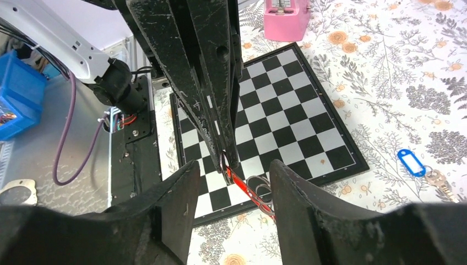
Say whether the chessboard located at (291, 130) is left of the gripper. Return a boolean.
False
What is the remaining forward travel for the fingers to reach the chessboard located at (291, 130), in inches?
8.1 inches.
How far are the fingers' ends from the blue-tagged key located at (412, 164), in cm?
35.9 centimeters.
